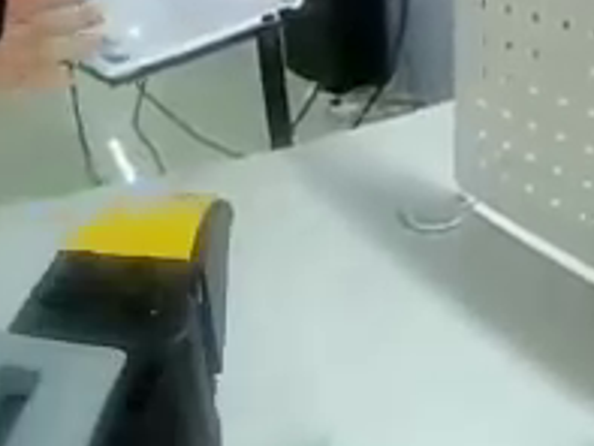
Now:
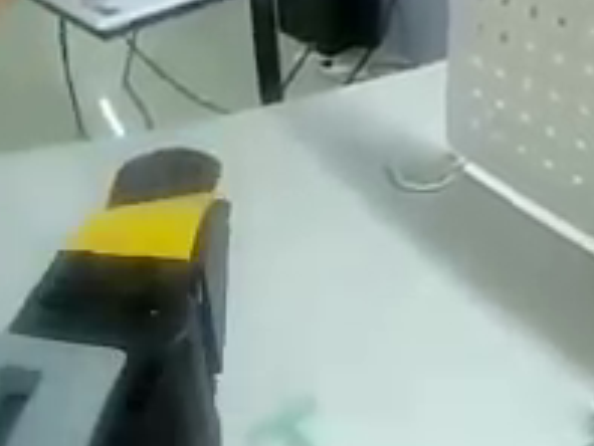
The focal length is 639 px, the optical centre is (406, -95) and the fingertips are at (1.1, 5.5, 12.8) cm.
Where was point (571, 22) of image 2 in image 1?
[573, 63]
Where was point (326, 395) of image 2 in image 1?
[340, 431]
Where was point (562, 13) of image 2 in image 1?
[564, 55]
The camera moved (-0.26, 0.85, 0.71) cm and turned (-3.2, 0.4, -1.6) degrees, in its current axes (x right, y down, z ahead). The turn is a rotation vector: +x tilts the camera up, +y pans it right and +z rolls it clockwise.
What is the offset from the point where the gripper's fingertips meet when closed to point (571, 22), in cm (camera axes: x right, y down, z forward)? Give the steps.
Match in image 1: (573, 63)
Lens distortion: small
Corrected for the turn = (573, 63) rotated by (3.2, -0.4, 1.6) degrees = (562, 30)
Disparity in x = 562 − 571 = -9 px, too small to triangulate
Estimated depth ≈ 37.5 cm
Right of the camera ≈ 10.0 cm
Down from the camera ≈ 7.1 cm
From the fingertips = (right, down, depth) − fingertips = (10.0, 7.1, 37.5) − (1.1, 5.5, 12.8) = (8.9, 1.6, 24.7) cm
Would the fingertips close on that exact spot? no
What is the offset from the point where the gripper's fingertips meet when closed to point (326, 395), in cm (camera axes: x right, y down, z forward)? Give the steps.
Match in image 1: (340, 431)
Lens distortion: too large to triangulate
Estimated depth ≈ 25.0 cm
Right of the camera ≈ -4.1 cm
Down from the camera ≈ 24.7 cm
From the fingertips = (right, down, depth) − fingertips = (-4.1, 24.7, 25.0) − (1.1, 5.5, 12.8) = (-5.2, 19.2, 12.2) cm
Would the fingertips close on that exact spot? no
